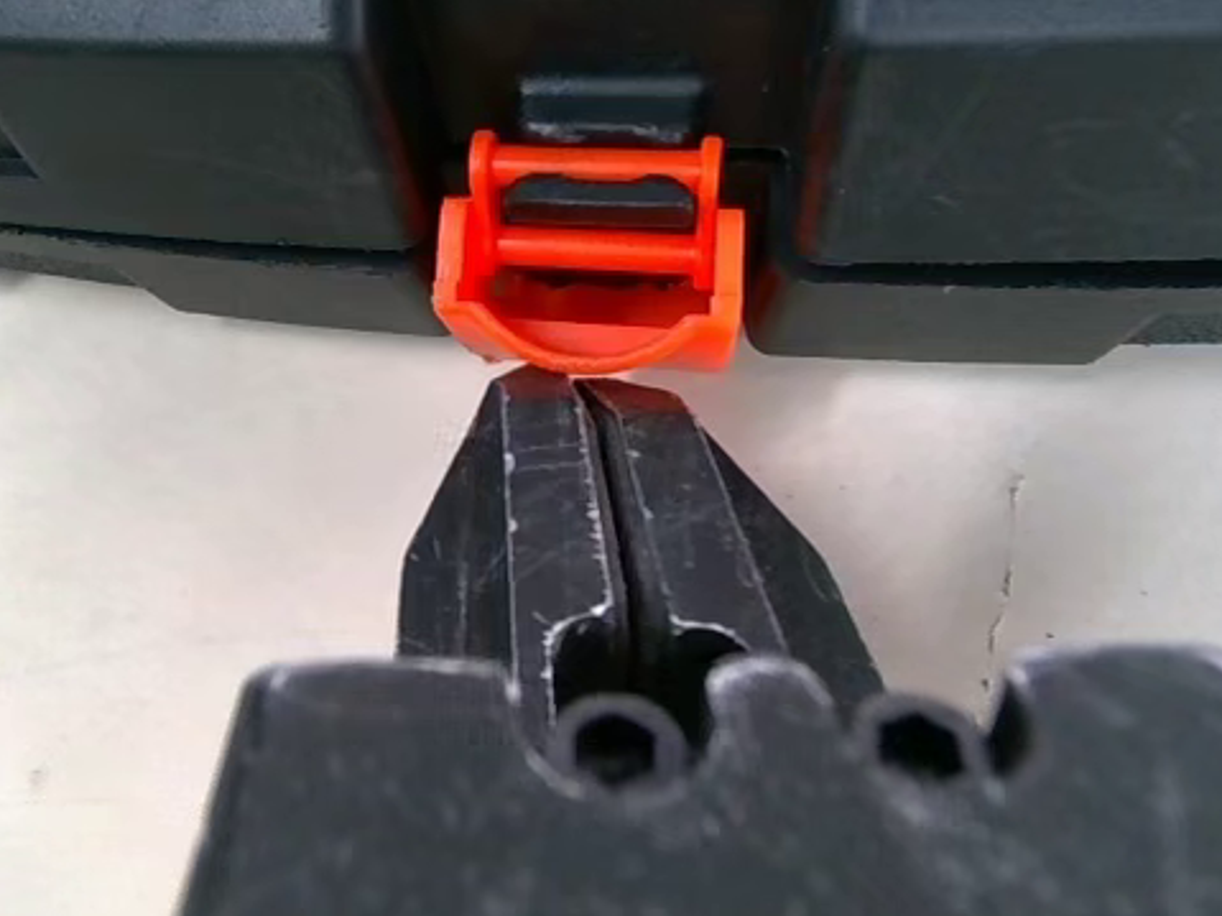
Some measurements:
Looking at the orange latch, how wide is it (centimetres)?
About 2.6 cm.
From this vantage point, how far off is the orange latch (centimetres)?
About 9.4 cm.
